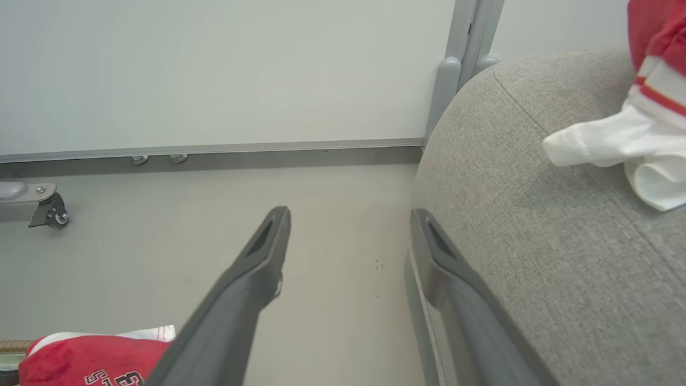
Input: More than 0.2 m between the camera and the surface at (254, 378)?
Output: Yes
